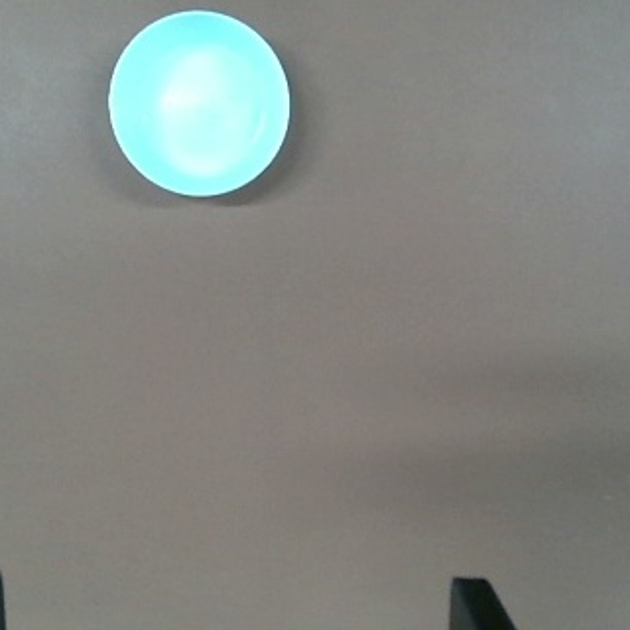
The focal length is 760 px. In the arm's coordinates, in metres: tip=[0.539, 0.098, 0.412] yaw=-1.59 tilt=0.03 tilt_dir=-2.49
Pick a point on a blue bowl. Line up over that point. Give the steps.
Blue bowl: pixel (197, 89)
Where the gripper would land: (254, 321)
Offset right in the picture: about -0.038 m
Offset up in the picture: about 0.168 m
Picture right, in the arm's axes = (cos(yaw), sin(yaw)) = (cos(-1.59), sin(-1.59)) = (-0.019, -1.000)
Picture up, in the arm's axes = (-sin(yaw), cos(yaw)) = (1.000, -0.019)
Move = offset right * picture right + offset up * picture up = -0.038 * (-0.019, -1.000) + 0.168 * (1.000, -0.019) = (0.169, 0.035) m
Goal = tip + move = (0.539, 0.098) + (0.169, 0.035) = (0.708, 0.133) m
Distance to move = sqrt(0.169^2 + 0.035^2) = 0.173 m
Lined up already (within 0.02 m)? 0.173 >= 0.02, so no
